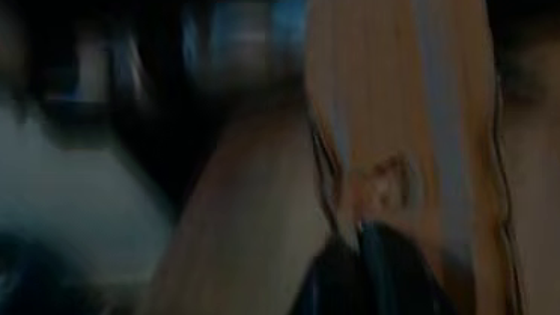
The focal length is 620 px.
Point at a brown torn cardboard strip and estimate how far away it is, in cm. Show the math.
Location: (401, 77)
Opposite edges: (320, 184), (500, 157)
Size in pixels = sqrt((500 - 320)^2 + (184 - 157)^2) = 182 px
Physical size ≈ 3.8 cm
Distance = focal length * physical size / size in pixels = 620 * 3.8 / 182 = 12.9 cm
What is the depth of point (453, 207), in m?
0.118
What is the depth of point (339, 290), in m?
0.088
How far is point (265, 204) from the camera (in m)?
0.411
